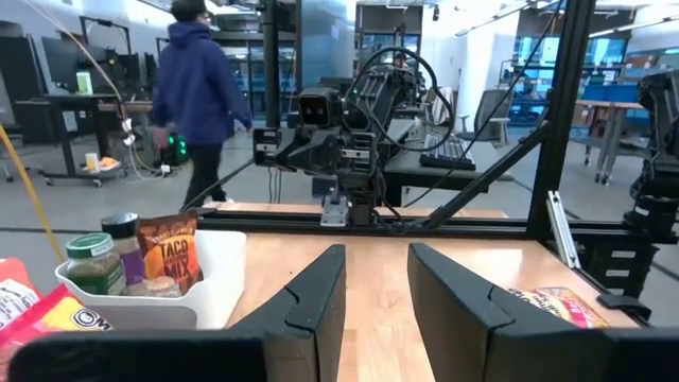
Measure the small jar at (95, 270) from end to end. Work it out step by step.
Real size ~ 7.0 cm
Edges: (94, 234), (97, 294)
Size in pixels = sqrt((97 - 94)**2 + (294 - 234)**2) = 60 px
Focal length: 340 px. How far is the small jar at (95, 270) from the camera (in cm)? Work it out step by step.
Depth = focal length * real size / size in pixels = 340 * 7.0 / 60 = 39.7 cm
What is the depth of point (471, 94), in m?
4.88
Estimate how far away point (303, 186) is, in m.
3.63
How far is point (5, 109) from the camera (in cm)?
368.7
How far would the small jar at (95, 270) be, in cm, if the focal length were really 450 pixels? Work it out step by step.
Depth = focal length * real size / size in pixels = 450 * 7.0 / 60 = 52.5 cm
